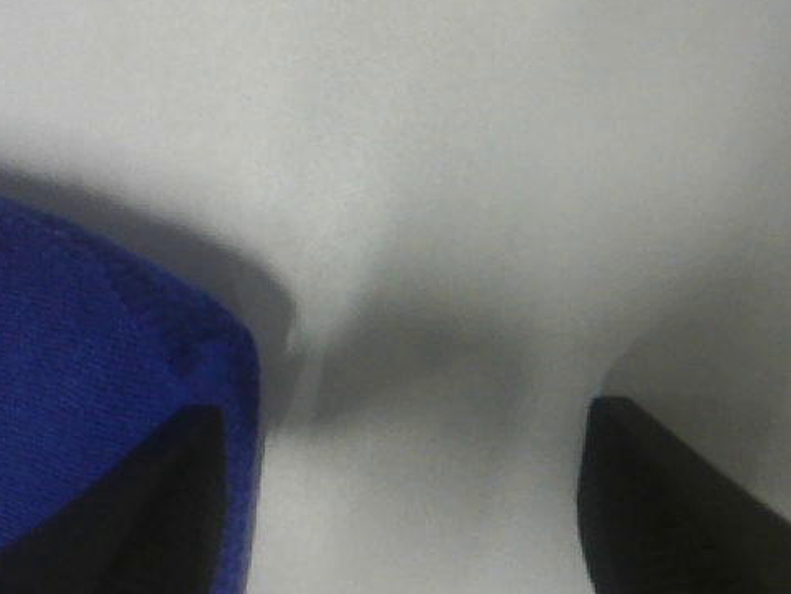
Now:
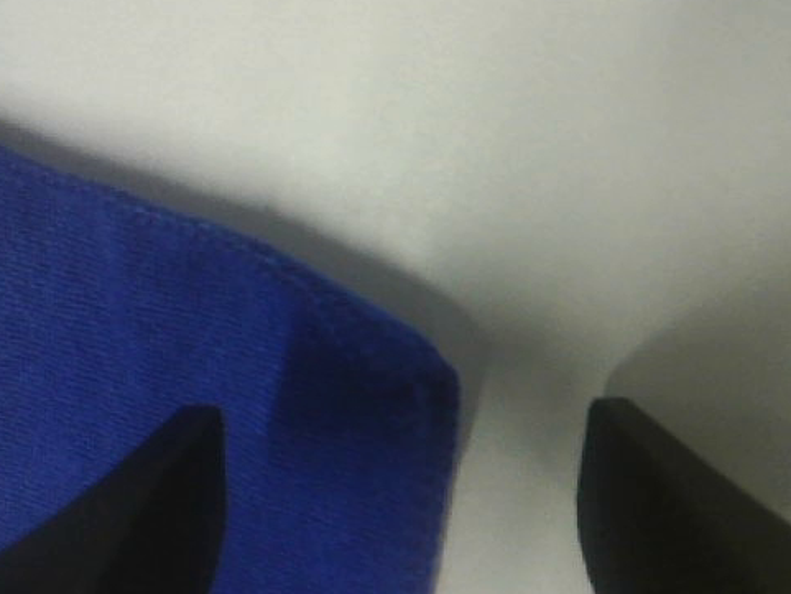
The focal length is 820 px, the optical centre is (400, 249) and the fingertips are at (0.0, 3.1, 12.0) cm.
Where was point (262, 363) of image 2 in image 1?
[72, 337]
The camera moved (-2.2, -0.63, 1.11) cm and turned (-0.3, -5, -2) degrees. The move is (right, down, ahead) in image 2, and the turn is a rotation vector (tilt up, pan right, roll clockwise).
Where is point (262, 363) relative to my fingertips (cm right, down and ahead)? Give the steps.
Match in image 1: (72, 337)
Lens distortion: small
Without the rotation = (72, 337) rotated by (0.3, 5, 2) degrees = (150, 320)
Parallax in x = 150 − 262 = -112 px
Pixels from centre = 150 − 400 = -250 px
Depth = (focal length × move right − pixels from centre × move ahead) / parallax = (820 × (-2.2) − (-250) × 1.11) / (-112) = (-1804 − (-277.5)) / (-112) = -1526.5 / (-112) = 13.6 cm
Right of the camera = (x − centre x) × depth / focal length = (262 − 400) × 13.6 / 820 = -2.3 cm
Down from the camera = (y − centre y) × depth / focal length = (363 − 249) × 13.6 / 820 = 1.9 cm
From the fingertips = (right, down, depth) − fingertips = (-2.3, 1.9, 13.6) − (0.0, 3.1, 12.0) = (-2.3, -1.2, 1.6) cm
Would closing now pinch that exact spot? no
